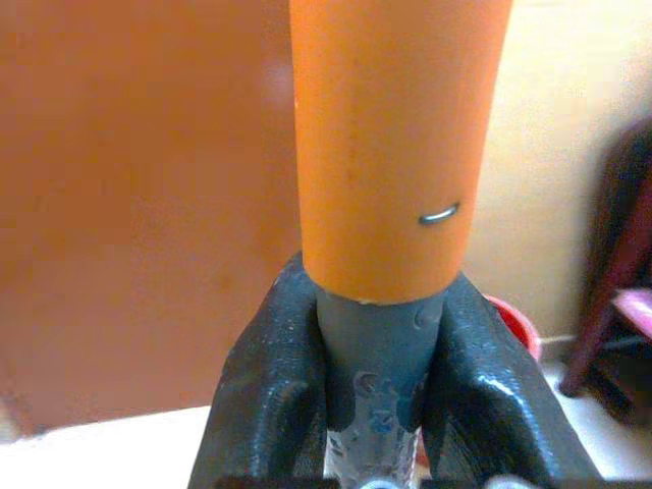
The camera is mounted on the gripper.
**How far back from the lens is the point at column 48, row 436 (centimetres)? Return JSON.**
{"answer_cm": 94.8}

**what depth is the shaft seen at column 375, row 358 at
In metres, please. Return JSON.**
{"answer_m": 0.064}

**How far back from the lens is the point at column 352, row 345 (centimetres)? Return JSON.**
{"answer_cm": 6.4}

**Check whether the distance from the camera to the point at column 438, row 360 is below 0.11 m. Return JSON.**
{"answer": true}

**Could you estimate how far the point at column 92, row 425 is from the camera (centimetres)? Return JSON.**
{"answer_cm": 95.7}

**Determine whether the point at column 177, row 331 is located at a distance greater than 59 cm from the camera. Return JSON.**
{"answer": true}

